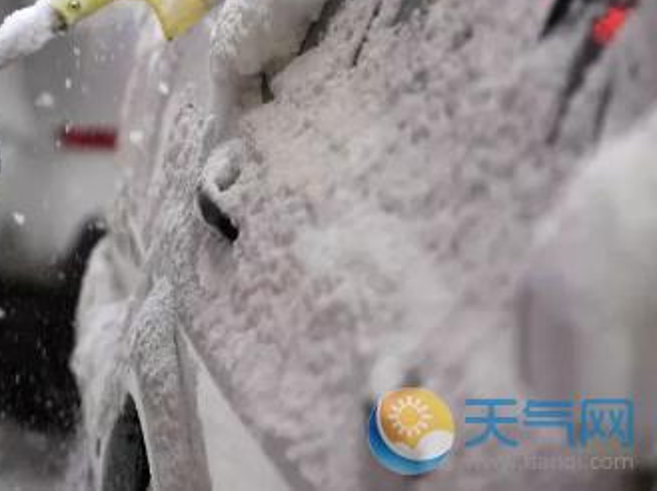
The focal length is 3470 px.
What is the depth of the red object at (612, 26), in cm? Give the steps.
Endpoints: (624, 6), (595, 43)
True size ≈ 3.8 cm
Size in the image = √((624 − 595)² + (43 − 6)²) = 47 px
Depth = focal length × true size ÷ size in the image = 3470 × 3.8 ÷ 47 = 280.6 cm
